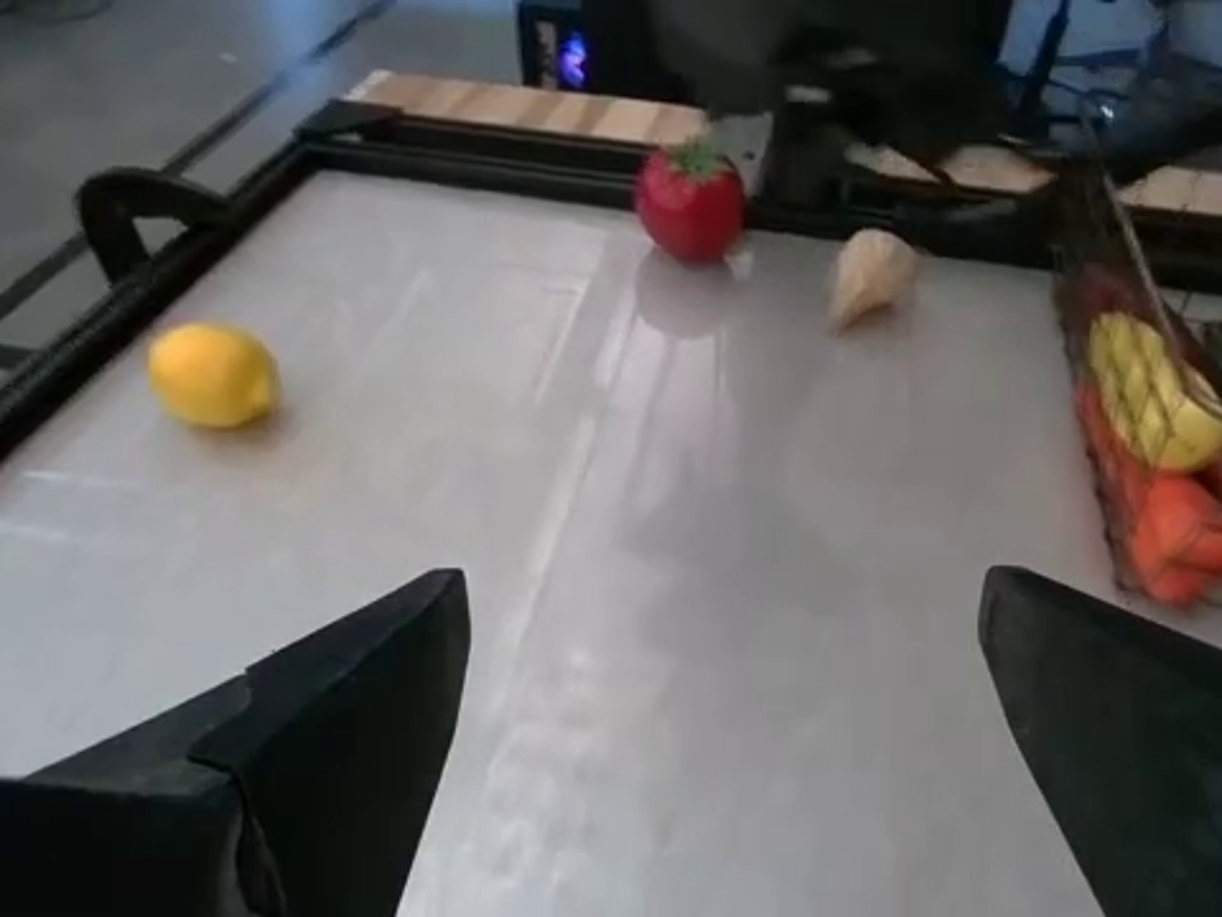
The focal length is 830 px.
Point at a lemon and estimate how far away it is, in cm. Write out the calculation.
Location: (215, 378)
Opposite edges: (151, 375), (276, 375)
Size in the image = 276 - 151 = 125 px
Real size ≈ 5.8 cm
Distance = focal length × real size / size in the image = 830 × 5.8 / 125 = 38.5 cm
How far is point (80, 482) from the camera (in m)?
0.395
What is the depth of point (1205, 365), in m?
0.429
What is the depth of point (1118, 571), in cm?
37.1
